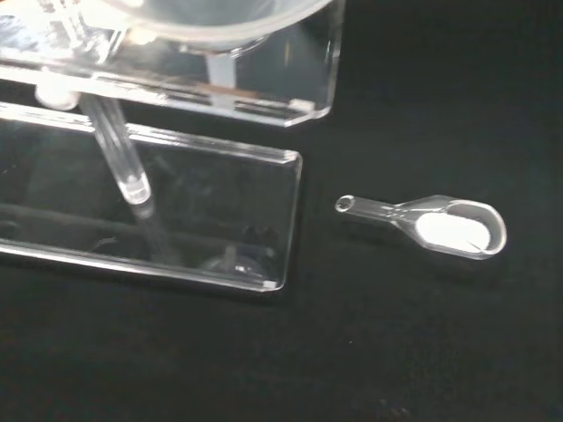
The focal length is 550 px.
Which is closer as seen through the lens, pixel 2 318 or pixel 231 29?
pixel 231 29

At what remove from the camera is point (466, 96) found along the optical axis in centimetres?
40.2

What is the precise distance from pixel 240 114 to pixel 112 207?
0.641 ft

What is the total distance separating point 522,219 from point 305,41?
0.250 metres

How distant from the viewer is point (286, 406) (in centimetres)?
31.2

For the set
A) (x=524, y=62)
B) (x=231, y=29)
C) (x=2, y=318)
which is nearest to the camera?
(x=231, y=29)

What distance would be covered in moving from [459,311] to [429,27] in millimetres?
218

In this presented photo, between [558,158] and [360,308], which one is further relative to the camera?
[558,158]

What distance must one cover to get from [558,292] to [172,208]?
0.817ft

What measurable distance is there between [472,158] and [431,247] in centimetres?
7.6

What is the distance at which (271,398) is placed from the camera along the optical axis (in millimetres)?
313

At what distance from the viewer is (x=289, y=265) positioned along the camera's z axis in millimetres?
343

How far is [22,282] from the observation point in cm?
32.6

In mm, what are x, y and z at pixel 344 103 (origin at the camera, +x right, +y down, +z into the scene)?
(44, -76, 392)

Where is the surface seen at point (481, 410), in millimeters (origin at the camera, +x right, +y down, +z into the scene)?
(115, 115, 320)

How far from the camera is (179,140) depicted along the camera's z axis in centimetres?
36.9

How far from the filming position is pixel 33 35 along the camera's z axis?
0.176m

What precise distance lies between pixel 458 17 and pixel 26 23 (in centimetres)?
34.5

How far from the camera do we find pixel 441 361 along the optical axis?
0.328 m

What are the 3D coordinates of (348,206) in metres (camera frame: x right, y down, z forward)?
(0.043, -0.003, 0.357)

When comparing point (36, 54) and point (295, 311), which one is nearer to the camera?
point (36, 54)

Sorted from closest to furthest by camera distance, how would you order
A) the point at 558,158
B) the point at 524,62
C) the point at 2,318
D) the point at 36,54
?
the point at 36,54, the point at 2,318, the point at 558,158, the point at 524,62

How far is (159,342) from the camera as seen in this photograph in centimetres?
31.9
